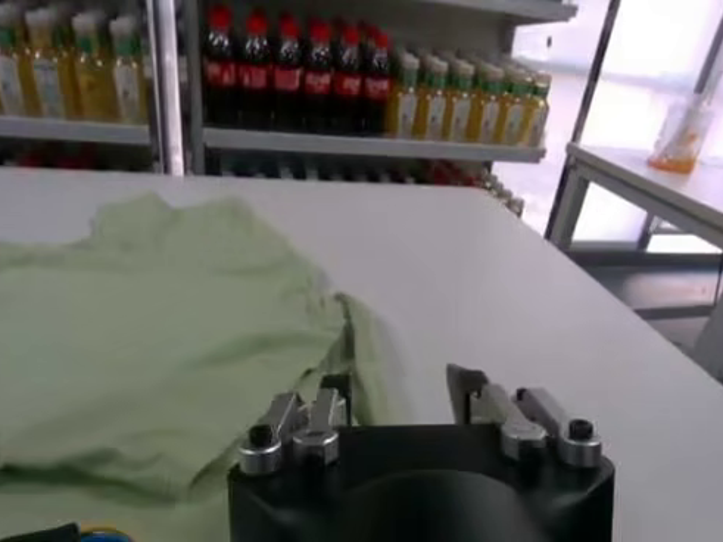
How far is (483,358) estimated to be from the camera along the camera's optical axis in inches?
14.62

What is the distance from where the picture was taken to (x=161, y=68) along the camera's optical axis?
950mm

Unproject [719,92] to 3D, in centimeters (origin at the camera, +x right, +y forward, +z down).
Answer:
(156.6, 202.9, -78.3)

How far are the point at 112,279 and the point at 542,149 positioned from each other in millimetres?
1187

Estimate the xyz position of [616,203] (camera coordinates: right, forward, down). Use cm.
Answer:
(122.9, 227.3, -32.3)

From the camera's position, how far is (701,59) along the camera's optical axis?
1.950m

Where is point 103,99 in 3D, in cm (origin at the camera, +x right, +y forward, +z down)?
(-54.8, 107.7, -36.5)

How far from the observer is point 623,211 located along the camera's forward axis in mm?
2306

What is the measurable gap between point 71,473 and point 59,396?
5.8 cm

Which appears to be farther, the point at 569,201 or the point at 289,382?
the point at 569,201

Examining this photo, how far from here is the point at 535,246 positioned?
0.566 meters

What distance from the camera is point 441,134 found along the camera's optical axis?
1.253 m

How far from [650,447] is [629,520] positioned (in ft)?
0.224

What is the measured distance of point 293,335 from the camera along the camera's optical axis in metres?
0.355

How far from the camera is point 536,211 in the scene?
1950mm

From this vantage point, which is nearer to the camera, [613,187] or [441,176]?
[613,187]

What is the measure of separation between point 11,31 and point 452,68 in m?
0.935

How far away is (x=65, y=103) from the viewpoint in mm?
1061

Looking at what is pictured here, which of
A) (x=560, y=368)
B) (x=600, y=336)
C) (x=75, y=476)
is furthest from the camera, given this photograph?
(x=600, y=336)

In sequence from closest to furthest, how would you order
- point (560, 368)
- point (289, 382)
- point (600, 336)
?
point (289, 382) < point (560, 368) < point (600, 336)

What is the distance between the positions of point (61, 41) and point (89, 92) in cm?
10.6

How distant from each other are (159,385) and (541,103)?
4.043 ft

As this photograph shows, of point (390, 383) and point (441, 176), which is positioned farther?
point (441, 176)
